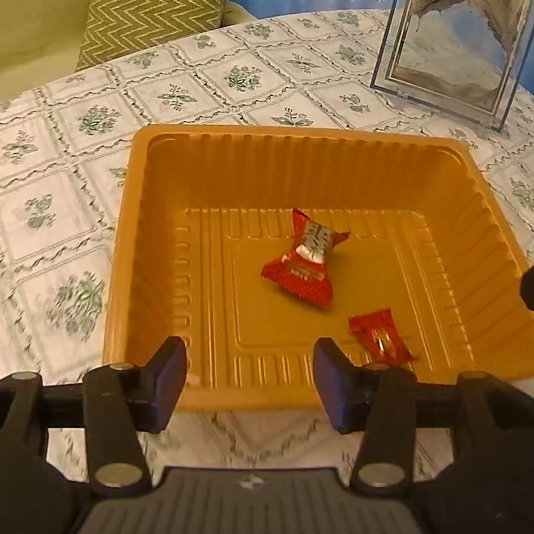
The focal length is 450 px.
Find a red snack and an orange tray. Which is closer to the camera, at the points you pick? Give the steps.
Red snack: pixel (297, 271), depth ≈ 29.9 cm
Orange tray: pixel (210, 198), depth ≈ 35.3 cm
Comparison: 29.9 < 35.3
Closer to the camera: red snack
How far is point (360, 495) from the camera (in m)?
0.06
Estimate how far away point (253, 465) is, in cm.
23.5
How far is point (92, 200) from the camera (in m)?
0.35
